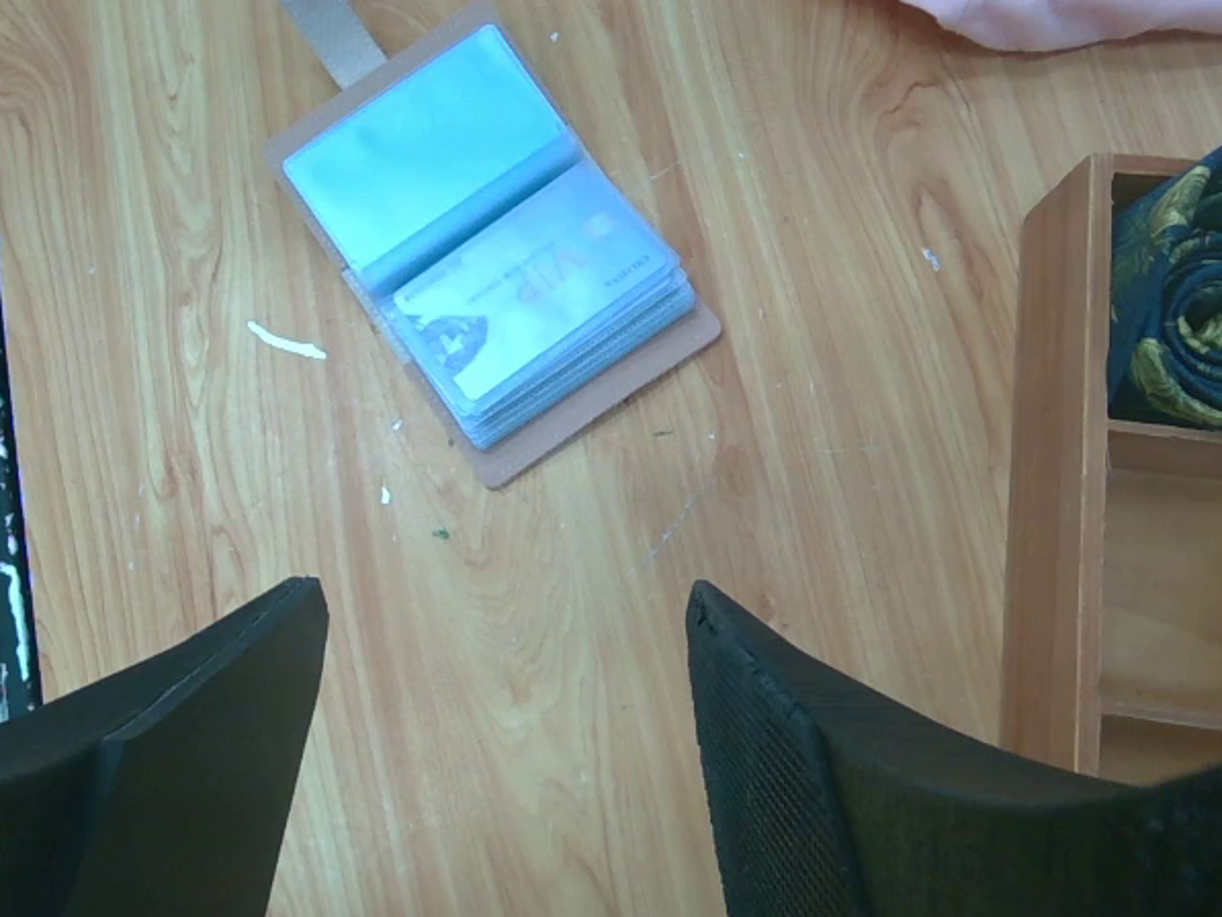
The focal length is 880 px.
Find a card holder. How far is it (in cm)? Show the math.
Pixel: (510, 271)
Edge pixels: (376, 68), (607, 409)
Span in the image = √((607 − 376)² + (409 − 68)²) = 412 px
Physical span ≈ 15.5 cm
Distance = focal length × physical span ÷ span in the image = 880 × 15.5 ÷ 412 = 33.1 cm
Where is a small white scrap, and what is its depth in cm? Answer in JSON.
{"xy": [306, 348], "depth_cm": 33.3}
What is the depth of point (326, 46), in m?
0.334
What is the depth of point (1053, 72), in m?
0.332
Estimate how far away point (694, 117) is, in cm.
33.8
